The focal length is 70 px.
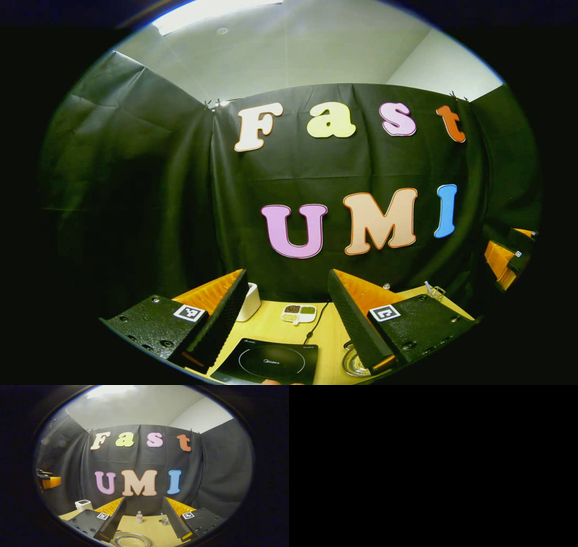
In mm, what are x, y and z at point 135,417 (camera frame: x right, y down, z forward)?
(-281, -1687, 1635)

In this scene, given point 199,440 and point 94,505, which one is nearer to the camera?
point 94,505

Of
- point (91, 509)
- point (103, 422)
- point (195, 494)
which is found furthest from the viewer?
point (103, 422)

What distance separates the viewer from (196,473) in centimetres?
75.0

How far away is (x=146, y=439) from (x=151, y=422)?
68.65 inches

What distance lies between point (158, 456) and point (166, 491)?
0.461 m

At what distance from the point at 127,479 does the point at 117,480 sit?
0.380 ft

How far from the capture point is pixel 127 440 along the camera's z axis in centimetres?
76.3

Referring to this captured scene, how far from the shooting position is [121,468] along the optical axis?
739mm

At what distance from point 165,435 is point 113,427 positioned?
68.4 centimetres

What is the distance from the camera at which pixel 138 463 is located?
75.9 cm

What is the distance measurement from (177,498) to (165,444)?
74.7 centimetres

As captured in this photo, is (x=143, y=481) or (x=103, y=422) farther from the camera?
(x=103, y=422)

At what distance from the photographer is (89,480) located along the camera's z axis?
0.677 metres

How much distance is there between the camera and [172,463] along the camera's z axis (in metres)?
0.772

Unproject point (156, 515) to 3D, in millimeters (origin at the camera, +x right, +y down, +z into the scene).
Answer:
(158, 706, 745)

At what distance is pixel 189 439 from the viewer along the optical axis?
2.678 ft

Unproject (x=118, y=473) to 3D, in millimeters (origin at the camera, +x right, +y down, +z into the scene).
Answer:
(-279, 61, 734)

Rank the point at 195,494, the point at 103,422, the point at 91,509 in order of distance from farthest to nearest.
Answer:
the point at 103,422 → the point at 195,494 → the point at 91,509

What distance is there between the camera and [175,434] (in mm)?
815

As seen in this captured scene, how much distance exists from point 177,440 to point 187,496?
0.821 m

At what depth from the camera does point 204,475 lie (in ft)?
2.314

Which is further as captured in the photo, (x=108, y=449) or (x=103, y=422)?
(x=103, y=422)
